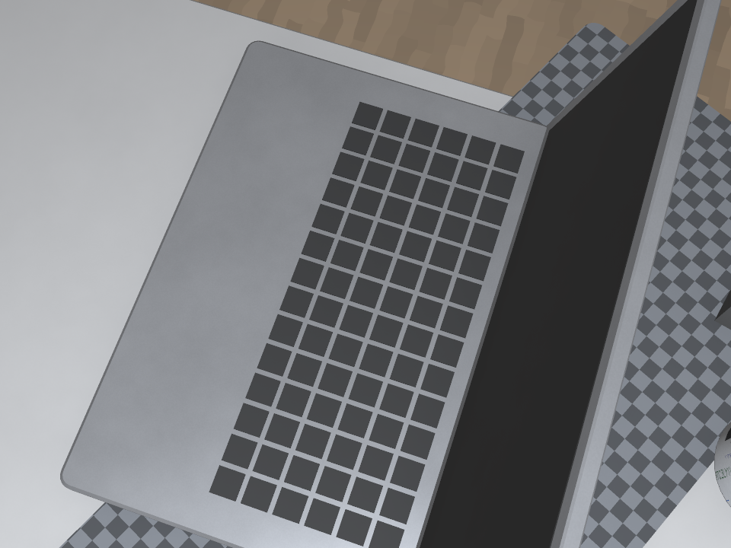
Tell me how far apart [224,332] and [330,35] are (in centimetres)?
93.4

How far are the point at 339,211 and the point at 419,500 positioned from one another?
0.18 meters

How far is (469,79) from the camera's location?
1409 mm

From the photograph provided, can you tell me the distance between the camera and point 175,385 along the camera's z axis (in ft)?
1.88

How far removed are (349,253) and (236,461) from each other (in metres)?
0.14

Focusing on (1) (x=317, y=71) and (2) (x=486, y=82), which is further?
(2) (x=486, y=82)

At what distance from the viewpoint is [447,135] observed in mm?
625

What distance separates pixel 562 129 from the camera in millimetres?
590

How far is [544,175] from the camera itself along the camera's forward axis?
58.6 cm

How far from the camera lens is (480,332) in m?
0.58

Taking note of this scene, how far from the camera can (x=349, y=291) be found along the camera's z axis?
0.59 m

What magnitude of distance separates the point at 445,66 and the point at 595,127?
918 mm

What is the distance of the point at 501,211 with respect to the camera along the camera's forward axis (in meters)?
0.61

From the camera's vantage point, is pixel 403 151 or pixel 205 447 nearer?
pixel 205 447

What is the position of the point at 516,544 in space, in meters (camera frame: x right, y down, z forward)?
(0.063, 0.112, 0.405)

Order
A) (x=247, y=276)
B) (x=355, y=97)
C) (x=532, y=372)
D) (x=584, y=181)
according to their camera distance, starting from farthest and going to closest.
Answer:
1. (x=355, y=97)
2. (x=247, y=276)
3. (x=584, y=181)
4. (x=532, y=372)

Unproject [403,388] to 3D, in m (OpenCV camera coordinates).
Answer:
(0.023, 0.067, 0.572)
